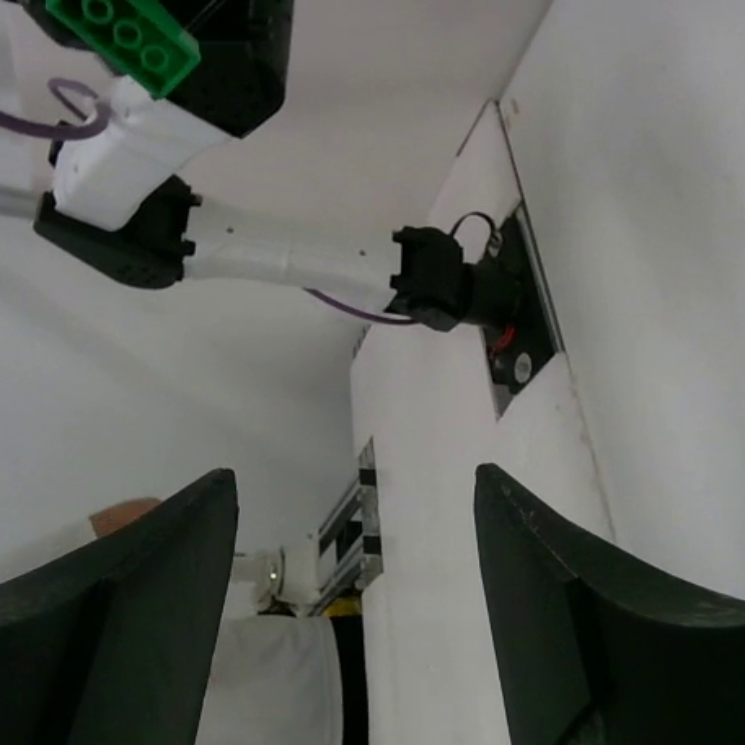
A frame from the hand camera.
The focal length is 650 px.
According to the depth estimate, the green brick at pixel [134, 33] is six inches from the camera.
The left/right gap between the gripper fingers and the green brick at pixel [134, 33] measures two inches left.
